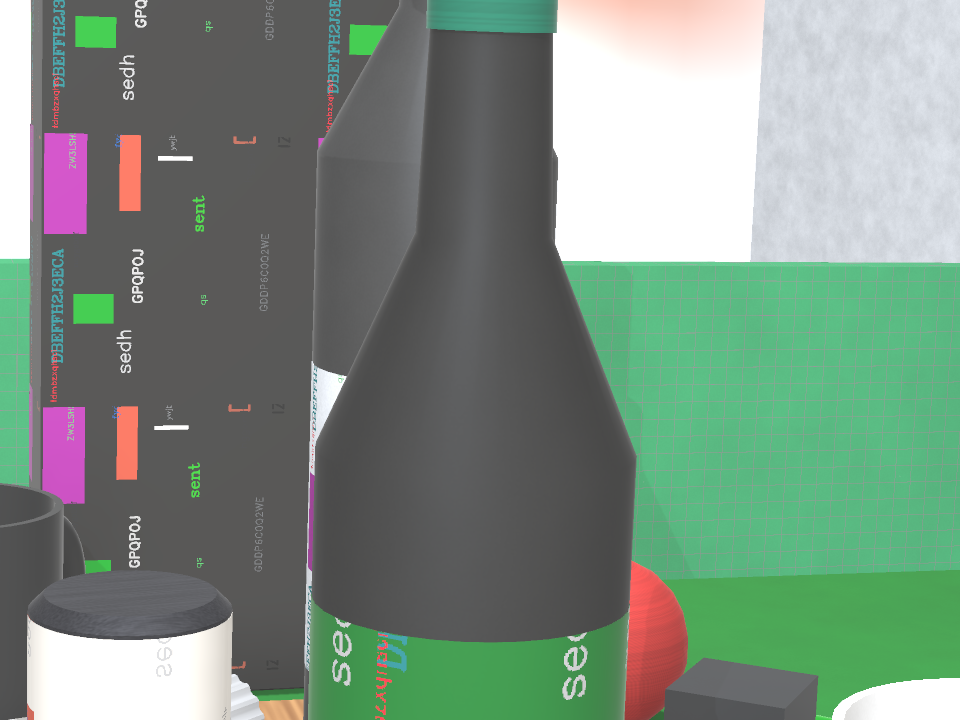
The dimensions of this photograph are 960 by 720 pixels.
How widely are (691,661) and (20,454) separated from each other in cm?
40.0

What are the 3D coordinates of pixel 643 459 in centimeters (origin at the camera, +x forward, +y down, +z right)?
(129.5, 5.7, 9.4)

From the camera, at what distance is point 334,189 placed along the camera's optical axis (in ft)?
2.624

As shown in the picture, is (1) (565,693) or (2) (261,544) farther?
(2) (261,544)

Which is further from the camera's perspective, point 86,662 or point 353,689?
point 86,662

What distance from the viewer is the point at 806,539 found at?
1.330 m

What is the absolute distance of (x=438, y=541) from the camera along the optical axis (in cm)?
50.0

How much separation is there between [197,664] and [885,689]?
0.182 m

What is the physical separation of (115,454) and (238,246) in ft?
0.320

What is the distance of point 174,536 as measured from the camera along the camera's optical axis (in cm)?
92.4

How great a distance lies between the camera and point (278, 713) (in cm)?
91.5

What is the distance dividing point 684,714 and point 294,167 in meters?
0.271

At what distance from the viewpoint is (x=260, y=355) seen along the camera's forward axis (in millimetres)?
921

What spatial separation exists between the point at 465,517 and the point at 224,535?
44.5 cm

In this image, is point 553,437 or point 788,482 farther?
point 788,482

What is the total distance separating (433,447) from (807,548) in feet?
2.824

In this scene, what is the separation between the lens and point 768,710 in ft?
2.645

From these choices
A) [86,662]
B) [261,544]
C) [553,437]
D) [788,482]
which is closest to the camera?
[553,437]

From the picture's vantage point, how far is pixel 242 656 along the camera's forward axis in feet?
3.086

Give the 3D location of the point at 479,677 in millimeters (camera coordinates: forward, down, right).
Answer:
(504, 71, 0)

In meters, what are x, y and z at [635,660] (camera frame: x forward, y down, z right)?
(0.872, 0.116, 0.060)

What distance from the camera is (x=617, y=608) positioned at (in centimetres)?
52.4

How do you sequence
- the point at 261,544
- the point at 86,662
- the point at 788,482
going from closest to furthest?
the point at 86,662 < the point at 261,544 < the point at 788,482
